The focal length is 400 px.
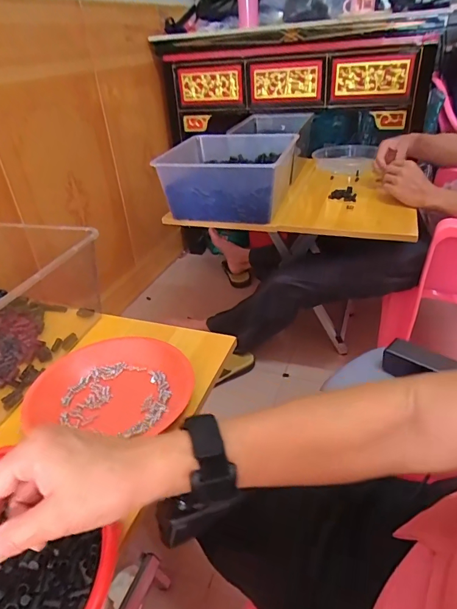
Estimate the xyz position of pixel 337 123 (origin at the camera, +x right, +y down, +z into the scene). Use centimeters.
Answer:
(44.2, -73.2, 162.4)

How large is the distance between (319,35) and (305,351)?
110.5 centimetres

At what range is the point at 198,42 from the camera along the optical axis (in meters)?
1.35

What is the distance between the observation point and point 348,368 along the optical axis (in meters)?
0.80

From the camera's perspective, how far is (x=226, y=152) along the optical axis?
1111 millimetres

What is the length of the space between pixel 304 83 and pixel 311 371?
0.96m

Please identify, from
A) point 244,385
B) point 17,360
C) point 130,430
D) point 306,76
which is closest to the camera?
point 130,430

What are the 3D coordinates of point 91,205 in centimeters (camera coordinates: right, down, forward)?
(-49.6, -35.9, 145.9)

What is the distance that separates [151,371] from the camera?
53.1 centimetres

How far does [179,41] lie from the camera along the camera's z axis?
4.532 ft

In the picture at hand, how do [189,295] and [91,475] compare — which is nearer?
[91,475]

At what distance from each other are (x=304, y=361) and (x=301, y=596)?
3.822 ft

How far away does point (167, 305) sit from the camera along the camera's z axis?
1675mm

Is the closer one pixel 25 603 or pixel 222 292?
pixel 25 603

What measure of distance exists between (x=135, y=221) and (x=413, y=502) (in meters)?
1.39

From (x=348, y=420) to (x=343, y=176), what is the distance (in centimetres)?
104.7

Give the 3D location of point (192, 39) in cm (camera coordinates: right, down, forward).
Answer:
(-12.3, -89.8, 136.3)

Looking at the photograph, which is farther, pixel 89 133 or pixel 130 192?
pixel 130 192

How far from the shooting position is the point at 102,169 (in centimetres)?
138.8

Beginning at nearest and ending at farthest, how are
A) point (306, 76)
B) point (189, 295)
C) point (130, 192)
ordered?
point (306, 76), point (130, 192), point (189, 295)

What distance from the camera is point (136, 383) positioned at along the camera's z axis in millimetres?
520

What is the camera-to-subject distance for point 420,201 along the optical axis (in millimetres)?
968

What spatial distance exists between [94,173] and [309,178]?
73.0 centimetres
